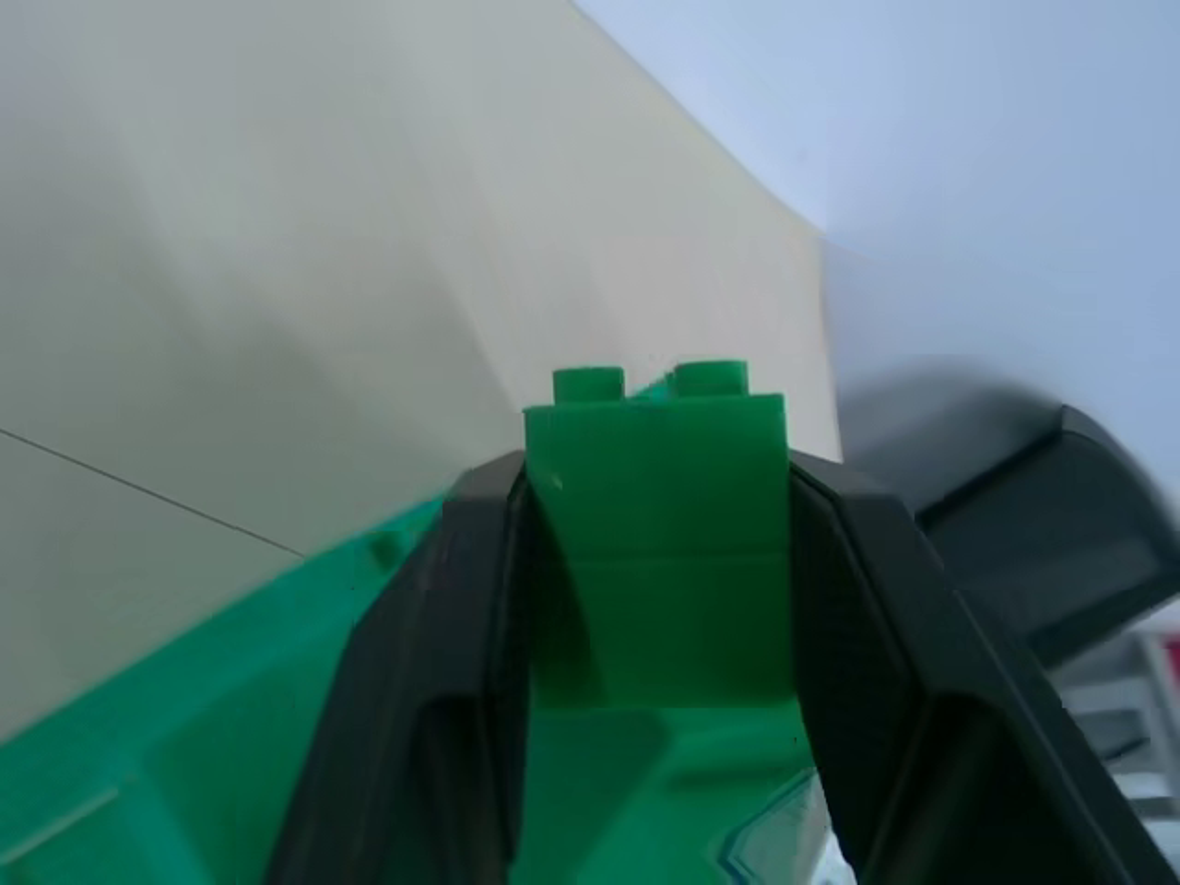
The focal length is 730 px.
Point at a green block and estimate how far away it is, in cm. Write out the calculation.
Location: (660, 594)
Endpoints: (654, 401), (665, 705)
Size in pixels = sqrt((665 - 654)^2 + (705 - 401)^2) = 304 px
Physical size ≈ 3.5 cm
Distance = focal length * physical size / size in pixels = 730 * 3.5 / 304 = 8.4 cm
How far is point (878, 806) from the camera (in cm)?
6.2
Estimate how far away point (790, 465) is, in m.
0.081
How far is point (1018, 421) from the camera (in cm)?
86.2
